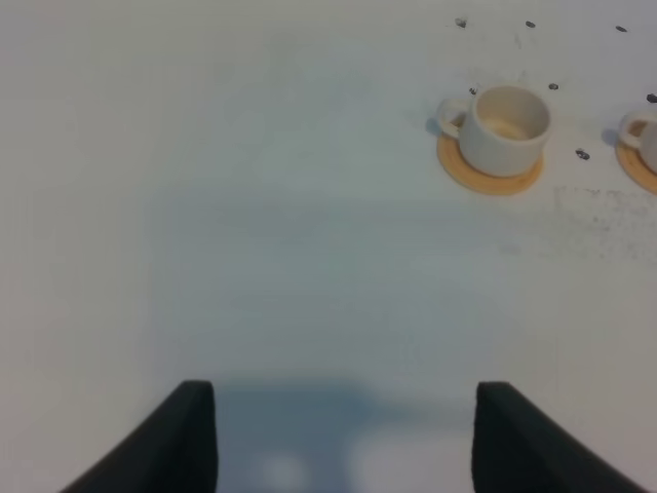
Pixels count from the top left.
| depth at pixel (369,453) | 12 inches |
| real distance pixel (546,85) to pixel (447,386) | 11 inches |
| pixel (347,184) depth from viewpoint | 16 inches |
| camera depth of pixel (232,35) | 19 inches |
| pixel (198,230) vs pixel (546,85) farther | pixel (546,85) |
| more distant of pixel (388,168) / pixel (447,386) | pixel (388,168) |
